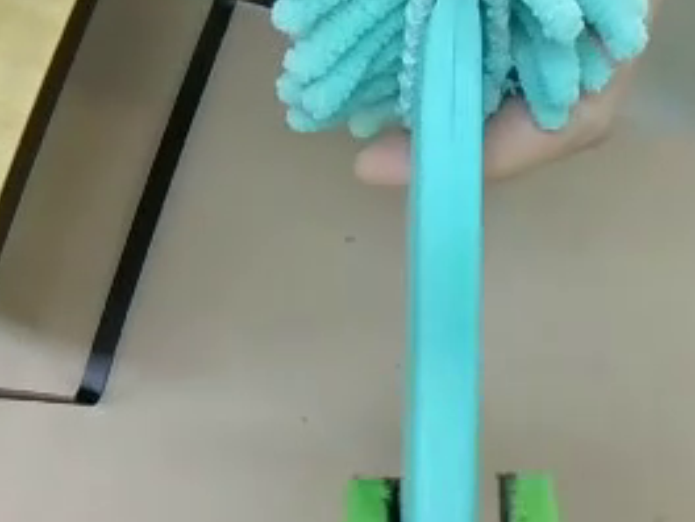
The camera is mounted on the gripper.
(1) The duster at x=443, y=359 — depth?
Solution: about 5.0 inches
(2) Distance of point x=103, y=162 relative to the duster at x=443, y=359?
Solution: about 13.6 inches
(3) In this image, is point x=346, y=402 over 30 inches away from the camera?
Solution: no
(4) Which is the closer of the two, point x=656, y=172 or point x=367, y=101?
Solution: point x=367, y=101
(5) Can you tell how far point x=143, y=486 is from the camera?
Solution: about 16.5 inches
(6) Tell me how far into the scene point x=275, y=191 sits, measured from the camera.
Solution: about 17.2 inches
